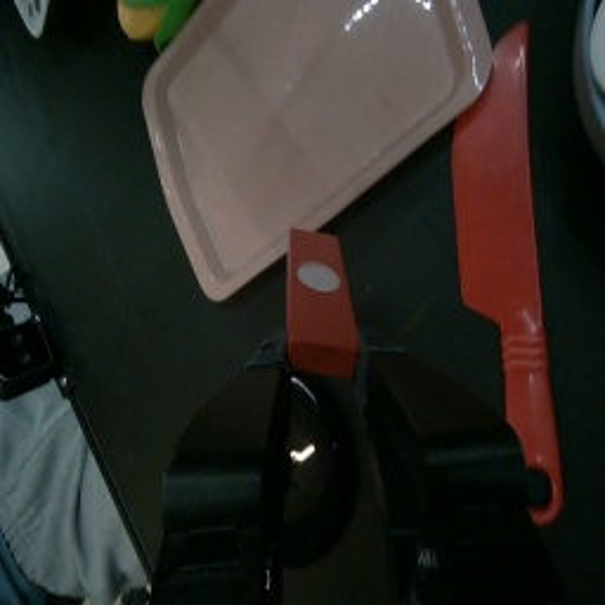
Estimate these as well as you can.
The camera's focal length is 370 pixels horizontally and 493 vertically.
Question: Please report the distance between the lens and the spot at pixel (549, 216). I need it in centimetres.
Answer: 19.9 centimeters

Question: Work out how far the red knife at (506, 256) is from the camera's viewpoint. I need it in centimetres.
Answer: 20.8 centimeters

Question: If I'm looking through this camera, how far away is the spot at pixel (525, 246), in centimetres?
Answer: 20.4 centimeters

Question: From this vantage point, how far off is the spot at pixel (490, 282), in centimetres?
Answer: 21.3 centimeters

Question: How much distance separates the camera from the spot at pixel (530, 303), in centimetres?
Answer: 20.5 centimeters

